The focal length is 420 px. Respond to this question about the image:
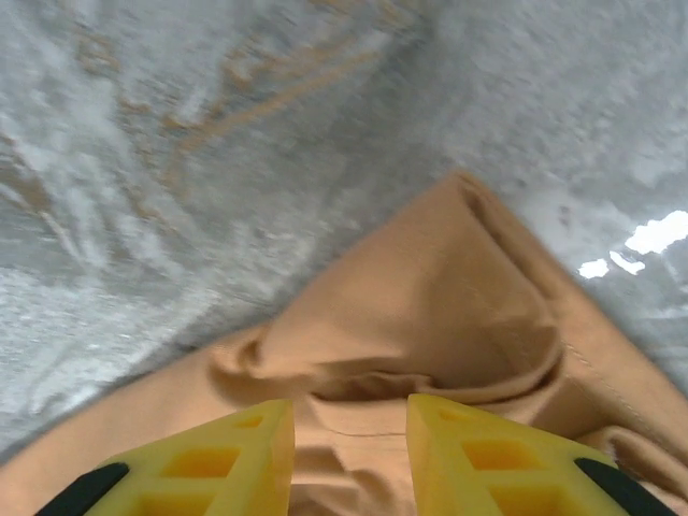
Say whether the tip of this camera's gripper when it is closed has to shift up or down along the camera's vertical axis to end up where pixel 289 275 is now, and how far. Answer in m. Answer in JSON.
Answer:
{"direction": "up", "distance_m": 0.031}

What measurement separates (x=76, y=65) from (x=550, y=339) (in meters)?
0.138

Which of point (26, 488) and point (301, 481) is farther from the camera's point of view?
point (26, 488)

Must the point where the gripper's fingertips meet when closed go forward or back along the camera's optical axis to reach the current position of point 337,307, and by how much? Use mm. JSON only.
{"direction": "forward", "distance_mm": 18}

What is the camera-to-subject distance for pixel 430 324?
0.349ft

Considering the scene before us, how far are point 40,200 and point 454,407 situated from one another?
0.130 meters

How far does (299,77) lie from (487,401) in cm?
9.2

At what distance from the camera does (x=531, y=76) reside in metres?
0.089

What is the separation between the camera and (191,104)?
0.345ft

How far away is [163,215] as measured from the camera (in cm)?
11.9

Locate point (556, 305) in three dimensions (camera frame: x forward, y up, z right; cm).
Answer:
(10.1, -1.1, 5.1)

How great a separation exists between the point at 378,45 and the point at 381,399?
3.58 inches

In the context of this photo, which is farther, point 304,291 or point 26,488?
point 26,488

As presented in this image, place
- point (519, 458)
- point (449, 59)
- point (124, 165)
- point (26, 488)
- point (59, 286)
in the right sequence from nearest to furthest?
point (519, 458) < point (449, 59) < point (124, 165) < point (59, 286) < point (26, 488)

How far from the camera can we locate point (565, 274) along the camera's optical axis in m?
0.101

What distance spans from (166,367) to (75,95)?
8.6cm

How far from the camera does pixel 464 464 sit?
0.063 m

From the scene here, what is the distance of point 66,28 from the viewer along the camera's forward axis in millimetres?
104

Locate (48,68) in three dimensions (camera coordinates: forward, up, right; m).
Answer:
(0.109, 0.050, -0.078)

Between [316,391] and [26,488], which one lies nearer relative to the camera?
[316,391]

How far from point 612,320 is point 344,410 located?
0.075 metres

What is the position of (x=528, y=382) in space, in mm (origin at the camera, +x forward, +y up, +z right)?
(104, -31, 46)

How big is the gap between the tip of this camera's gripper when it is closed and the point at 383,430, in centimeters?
3.1

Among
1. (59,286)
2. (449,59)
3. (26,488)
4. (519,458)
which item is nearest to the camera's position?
(519,458)

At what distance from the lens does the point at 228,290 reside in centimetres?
12.4

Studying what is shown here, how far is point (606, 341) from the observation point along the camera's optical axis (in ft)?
0.334

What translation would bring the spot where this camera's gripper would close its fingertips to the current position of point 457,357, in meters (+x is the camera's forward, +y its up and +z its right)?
(0.014, 0.010, 0.028)
